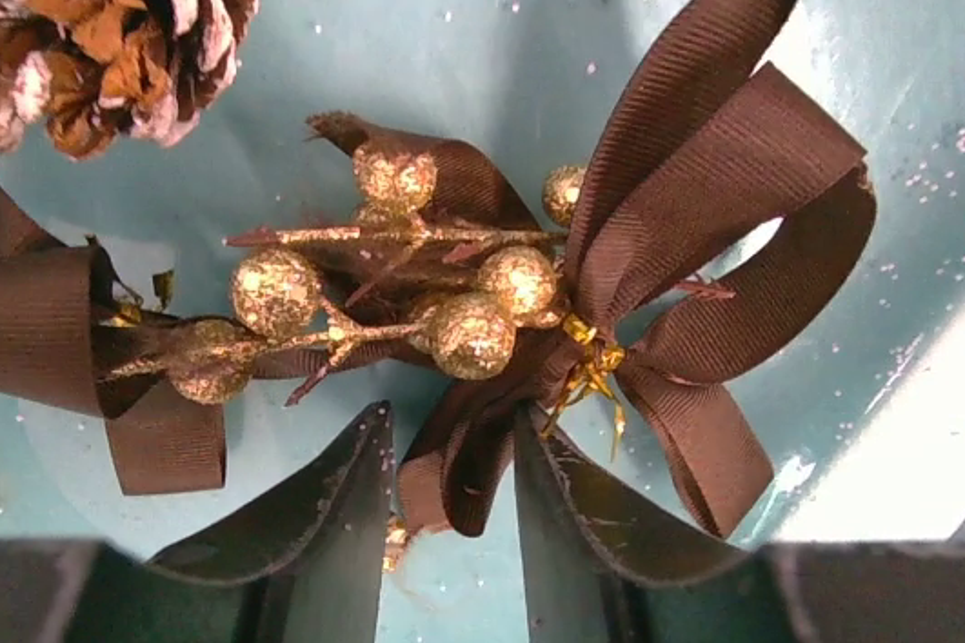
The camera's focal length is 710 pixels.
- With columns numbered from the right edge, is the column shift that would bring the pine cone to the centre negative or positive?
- Negative
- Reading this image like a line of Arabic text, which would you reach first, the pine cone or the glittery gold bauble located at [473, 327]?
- The glittery gold bauble
